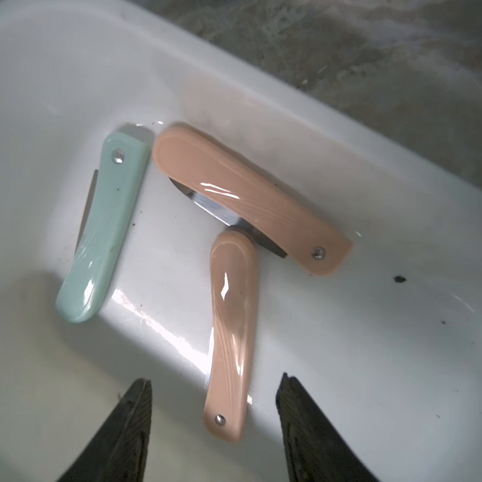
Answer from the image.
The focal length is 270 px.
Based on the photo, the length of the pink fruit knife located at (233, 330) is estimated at 103 mm.
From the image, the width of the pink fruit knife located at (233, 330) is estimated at 21 mm.
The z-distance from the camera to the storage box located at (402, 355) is 128 mm.
